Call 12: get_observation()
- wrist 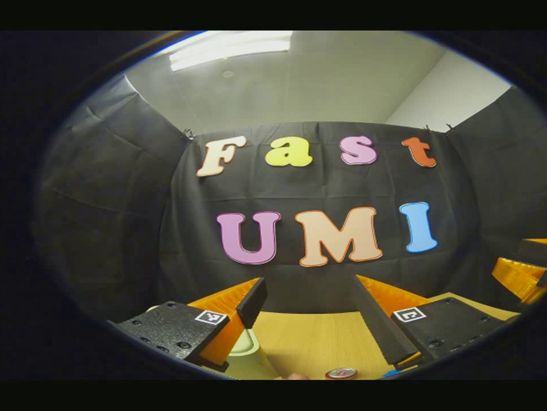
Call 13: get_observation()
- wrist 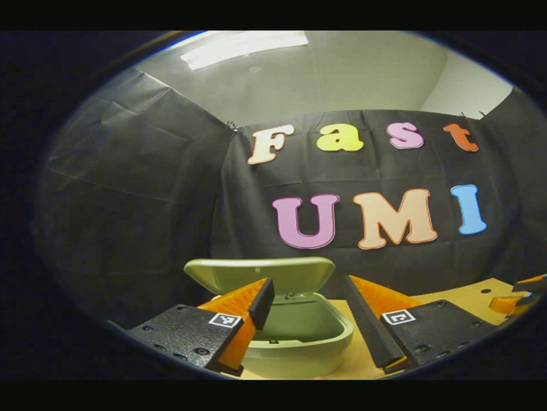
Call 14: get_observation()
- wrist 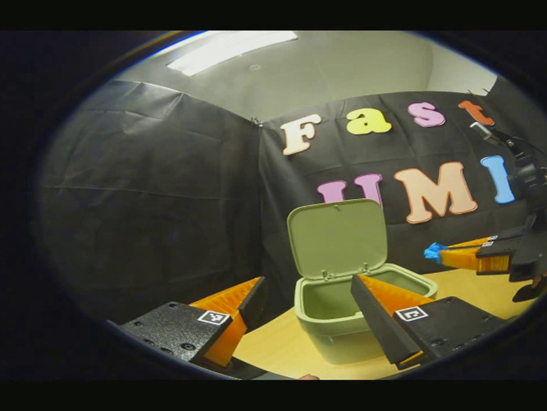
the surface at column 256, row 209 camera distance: 97.0 centimeters
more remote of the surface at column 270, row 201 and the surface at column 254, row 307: the surface at column 270, row 201
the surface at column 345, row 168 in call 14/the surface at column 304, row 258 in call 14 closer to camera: the surface at column 304, row 258 in call 14
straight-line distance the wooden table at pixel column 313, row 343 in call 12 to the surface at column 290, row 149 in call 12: 103.4 centimeters
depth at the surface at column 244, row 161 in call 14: 101.7 centimeters
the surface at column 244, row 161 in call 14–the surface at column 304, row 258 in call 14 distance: 82.4 centimeters
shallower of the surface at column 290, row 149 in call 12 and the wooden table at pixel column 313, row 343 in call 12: the wooden table at pixel column 313, row 343 in call 12
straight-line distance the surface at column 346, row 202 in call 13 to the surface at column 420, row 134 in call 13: 64.4 centimeters
